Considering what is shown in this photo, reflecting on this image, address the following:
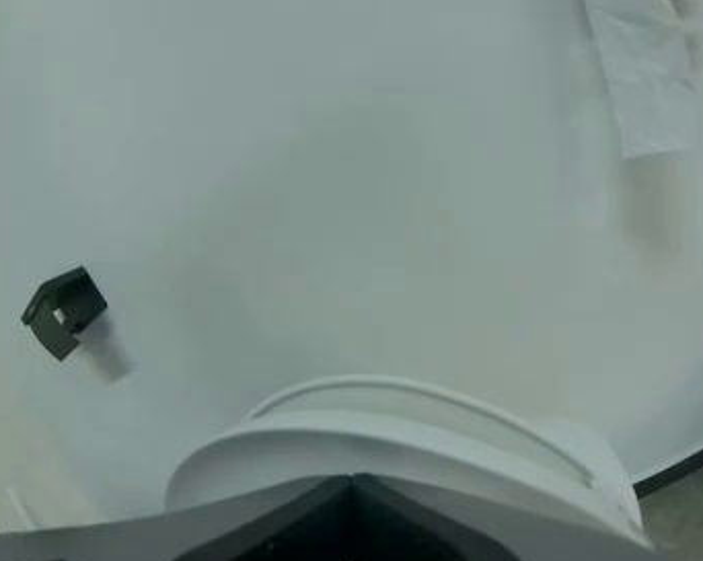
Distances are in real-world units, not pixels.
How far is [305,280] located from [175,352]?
0.321 metres

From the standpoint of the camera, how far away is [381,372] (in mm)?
497

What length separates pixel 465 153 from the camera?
1.265 ft

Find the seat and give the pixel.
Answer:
(401,438)

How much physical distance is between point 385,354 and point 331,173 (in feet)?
0.936

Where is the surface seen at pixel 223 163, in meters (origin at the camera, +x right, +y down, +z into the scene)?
(-0.187, -0.176, 0.432)

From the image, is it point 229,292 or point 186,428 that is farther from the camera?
point 186,428

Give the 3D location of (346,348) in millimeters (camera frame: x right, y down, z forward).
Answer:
(-8, 110, 493)

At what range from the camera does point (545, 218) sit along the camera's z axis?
392mm

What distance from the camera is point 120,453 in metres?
0.719

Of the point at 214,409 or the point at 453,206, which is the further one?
the point at 214,409

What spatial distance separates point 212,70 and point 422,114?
0.302 m

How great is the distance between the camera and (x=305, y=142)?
0.409m

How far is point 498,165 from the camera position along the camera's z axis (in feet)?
1.257

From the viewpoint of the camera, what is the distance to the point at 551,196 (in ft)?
1.253

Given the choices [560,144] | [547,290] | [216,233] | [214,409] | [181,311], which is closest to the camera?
[560,144]

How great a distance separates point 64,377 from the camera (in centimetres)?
65.2

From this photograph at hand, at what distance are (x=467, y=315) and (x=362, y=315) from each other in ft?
0.522
